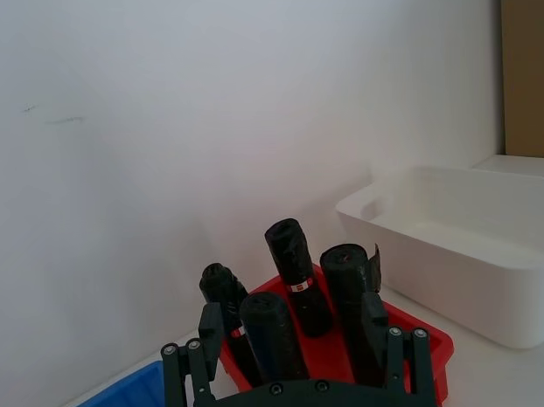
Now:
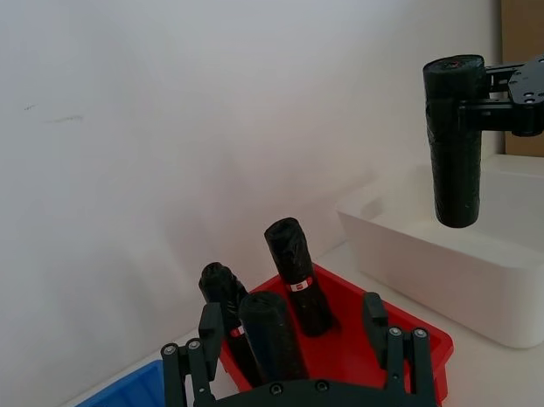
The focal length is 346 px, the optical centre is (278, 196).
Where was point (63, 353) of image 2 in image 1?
[64, 353]
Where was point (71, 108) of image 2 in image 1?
[72, 110]
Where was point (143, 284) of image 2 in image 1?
[144, 285]
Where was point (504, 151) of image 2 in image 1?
[504, 151]
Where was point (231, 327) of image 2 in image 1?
[231, 328]
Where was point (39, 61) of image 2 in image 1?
[40, 63]
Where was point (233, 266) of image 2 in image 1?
[233, 267]
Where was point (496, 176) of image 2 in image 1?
[496, 177]
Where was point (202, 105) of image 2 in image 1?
[202, 106]
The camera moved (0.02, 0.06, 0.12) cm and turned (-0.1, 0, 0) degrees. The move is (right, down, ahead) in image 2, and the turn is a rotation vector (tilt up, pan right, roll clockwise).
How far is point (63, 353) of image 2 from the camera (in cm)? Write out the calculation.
In image 1: (64, 353)
Lens distortion: small
Without the rotation = (64, 353) rotated by (0.1, 0, 0) degrees = (64, 352)
Disparity in x = 64 - 63 = 1 px, too small to triangulate
Estimated depth ≈ 44.8 cm
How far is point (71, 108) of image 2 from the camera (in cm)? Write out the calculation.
In image 1: (72, 110)
Lens distortion: small
Without the rotation = (72, 110) rotated by (0.1, 0, 0) degrees = (72, 109)
Disparity in x = 72 - 71 = 1 px, too small to triangulate
Estimated depth ≈ 41.3 cm
